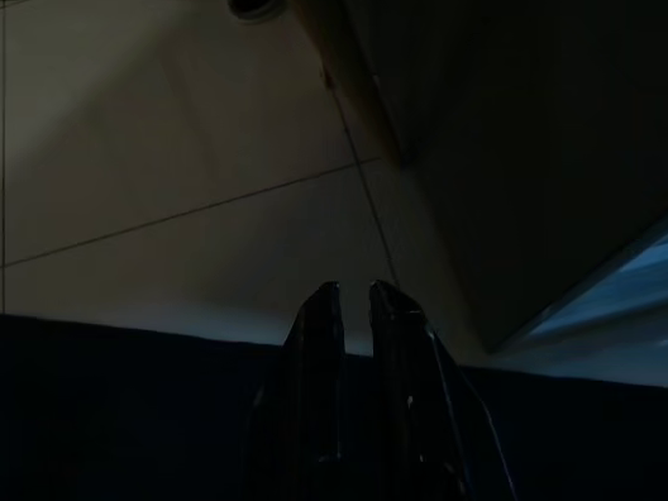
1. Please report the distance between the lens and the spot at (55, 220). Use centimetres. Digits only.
81.4
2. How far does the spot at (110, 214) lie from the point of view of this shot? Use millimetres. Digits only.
812
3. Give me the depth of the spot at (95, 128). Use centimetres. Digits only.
86.1
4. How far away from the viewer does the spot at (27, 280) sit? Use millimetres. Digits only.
787
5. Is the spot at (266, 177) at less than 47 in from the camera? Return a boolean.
true
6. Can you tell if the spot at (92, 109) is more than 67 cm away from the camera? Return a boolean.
true
